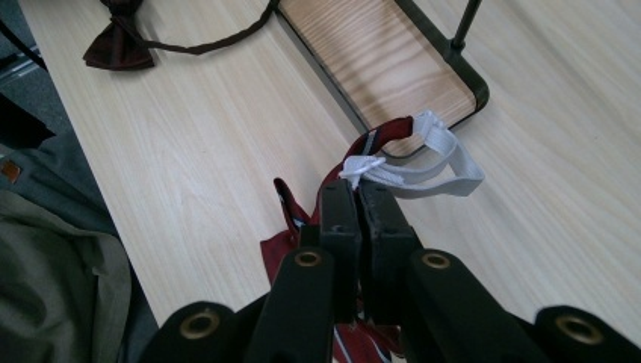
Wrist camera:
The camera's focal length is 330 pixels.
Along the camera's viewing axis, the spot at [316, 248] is 7.3 centimeters out.
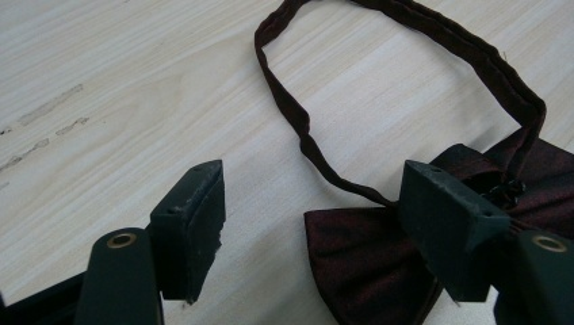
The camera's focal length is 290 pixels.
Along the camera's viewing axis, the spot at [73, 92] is 17.6 centimeters out.
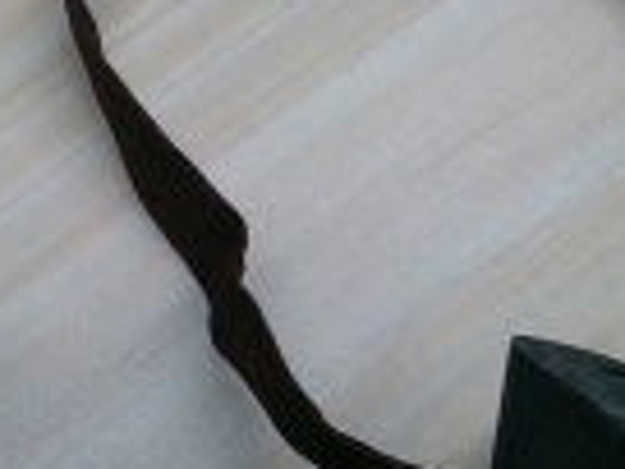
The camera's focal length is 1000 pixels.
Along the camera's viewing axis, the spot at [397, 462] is 13.9 centimeters out.
